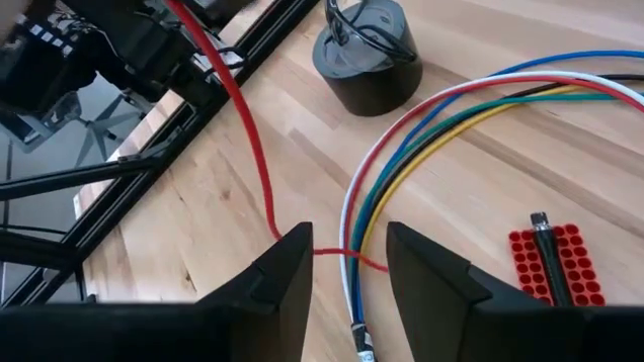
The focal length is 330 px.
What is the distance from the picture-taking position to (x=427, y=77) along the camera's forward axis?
1.209 ft

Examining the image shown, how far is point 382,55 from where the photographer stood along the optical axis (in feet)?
1.03

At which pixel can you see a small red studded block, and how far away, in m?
(574, 258), 0.229 m

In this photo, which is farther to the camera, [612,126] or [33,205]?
[33,205]

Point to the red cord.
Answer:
(256, 152)

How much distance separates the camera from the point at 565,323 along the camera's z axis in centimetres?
4.1

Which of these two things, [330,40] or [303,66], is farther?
[303,66]

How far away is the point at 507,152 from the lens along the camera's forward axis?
29.4 cm

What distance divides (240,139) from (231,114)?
6.1 cm

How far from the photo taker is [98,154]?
2.15 meters

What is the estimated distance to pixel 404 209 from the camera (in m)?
0.32

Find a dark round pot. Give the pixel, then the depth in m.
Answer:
(366,60), 0.319 m

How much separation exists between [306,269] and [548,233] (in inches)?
8.95

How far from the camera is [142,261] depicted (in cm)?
48.5

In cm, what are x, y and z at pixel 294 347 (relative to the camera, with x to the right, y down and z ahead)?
(-0.6, 3.6, 7.1)

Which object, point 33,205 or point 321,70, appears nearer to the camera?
point 321,70

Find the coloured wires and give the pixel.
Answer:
(424, 131)

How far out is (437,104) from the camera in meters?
0.35

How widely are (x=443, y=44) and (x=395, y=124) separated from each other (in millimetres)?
115

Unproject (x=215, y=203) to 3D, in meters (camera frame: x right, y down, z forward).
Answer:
(-0.149, 0.032, 0.458)

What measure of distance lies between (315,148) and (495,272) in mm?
237
